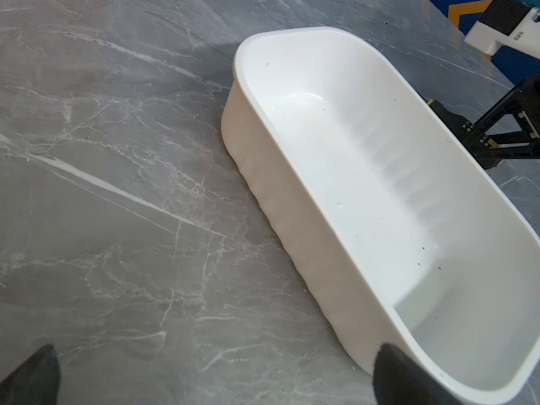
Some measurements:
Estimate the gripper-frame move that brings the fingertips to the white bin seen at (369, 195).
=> Right by 0.134 m, down by 0.056 m, forward by 0.194 m.
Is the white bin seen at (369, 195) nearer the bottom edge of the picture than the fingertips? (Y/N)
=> N.
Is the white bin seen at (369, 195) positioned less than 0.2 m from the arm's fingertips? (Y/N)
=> N.
